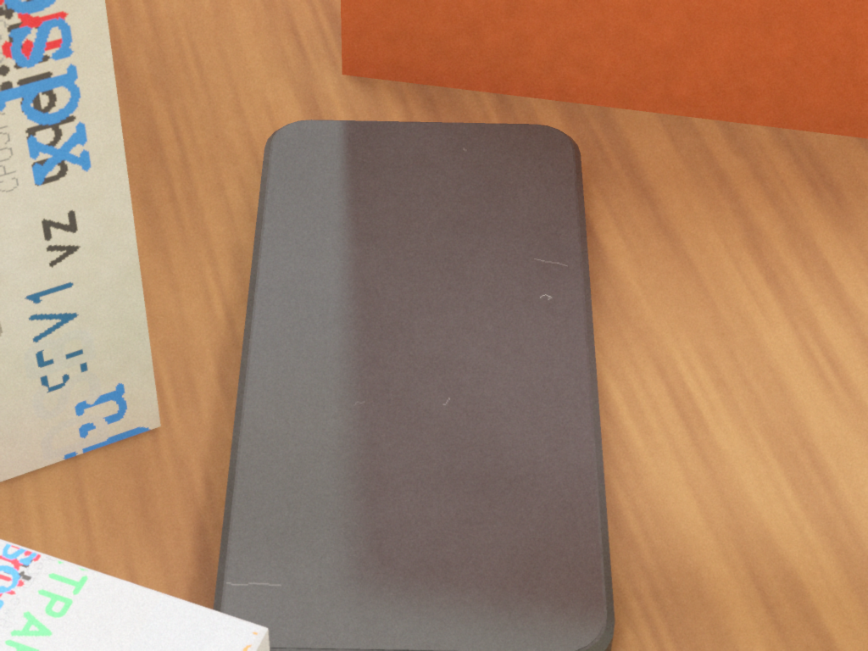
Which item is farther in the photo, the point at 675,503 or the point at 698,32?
the point at 698,32

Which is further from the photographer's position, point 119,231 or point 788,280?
point 788,280

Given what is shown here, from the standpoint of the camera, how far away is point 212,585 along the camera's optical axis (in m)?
0.332

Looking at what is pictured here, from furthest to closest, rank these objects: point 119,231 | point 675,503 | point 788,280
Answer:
point 788,280 → point 675,503 → point 119,231

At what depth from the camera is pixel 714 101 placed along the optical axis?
42.3 centimetres

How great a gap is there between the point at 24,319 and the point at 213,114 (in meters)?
0.115

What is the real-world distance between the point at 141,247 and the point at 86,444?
2.29 inches

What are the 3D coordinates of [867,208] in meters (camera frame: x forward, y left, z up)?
(0.407, -0.095, 0.026)

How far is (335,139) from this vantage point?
40.7 centimetres

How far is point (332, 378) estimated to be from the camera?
0.357 m

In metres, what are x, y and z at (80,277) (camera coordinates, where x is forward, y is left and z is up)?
(0.322, 0.062, 0.008)

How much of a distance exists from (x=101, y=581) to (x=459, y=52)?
17.4 cm

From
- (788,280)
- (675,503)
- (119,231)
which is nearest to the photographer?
(119,231)

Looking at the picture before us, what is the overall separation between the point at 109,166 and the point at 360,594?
0.279 feet

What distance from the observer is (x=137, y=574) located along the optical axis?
334mm

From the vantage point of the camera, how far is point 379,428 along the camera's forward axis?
348mm

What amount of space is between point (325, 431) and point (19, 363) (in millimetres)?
58

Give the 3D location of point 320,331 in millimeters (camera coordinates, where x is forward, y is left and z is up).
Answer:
(366, 22, -1)

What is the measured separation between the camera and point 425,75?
0.432 metres

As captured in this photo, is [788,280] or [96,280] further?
[788,280]

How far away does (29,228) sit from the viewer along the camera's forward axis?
0.309 metres

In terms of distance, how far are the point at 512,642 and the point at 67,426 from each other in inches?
3.70

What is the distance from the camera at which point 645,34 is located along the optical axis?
0.413m
